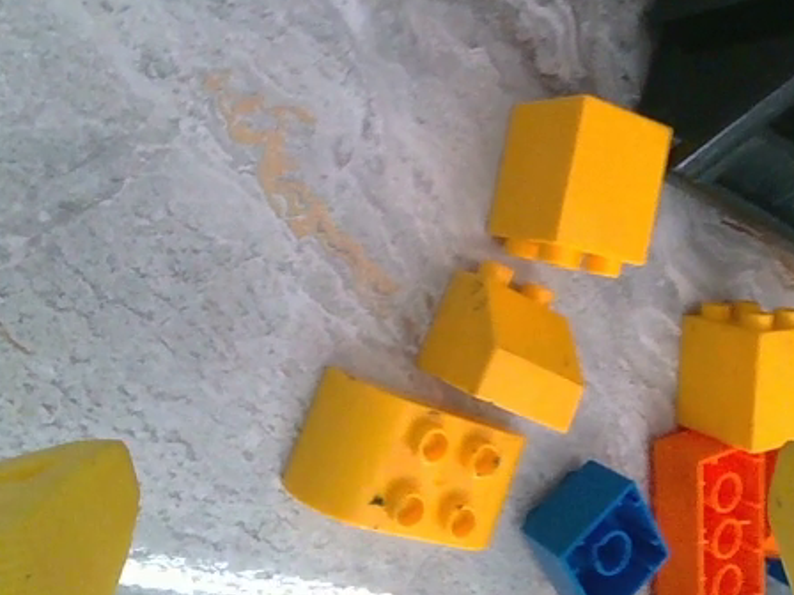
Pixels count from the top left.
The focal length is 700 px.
**Question:** How wide is the curved yellow brick at x=404, y=457 from the gripper's point of view?
[A] 1.2 inches
[B] 2.2 inches
**Answer:** [A]

**Question:** Tell me how far into the scene the yellow cube sits, measured from the camera.
[A] 10.0 inches
[B] 6.8 inches
**Answer:** [B]

**Question:** Which has the larger distance to the camera, the blue brick at x=608, y=542 or the curved yellow brick at x=404, y=457?
[A] the blue brick
[B] the curved yellow brick
**Answer:** [A]

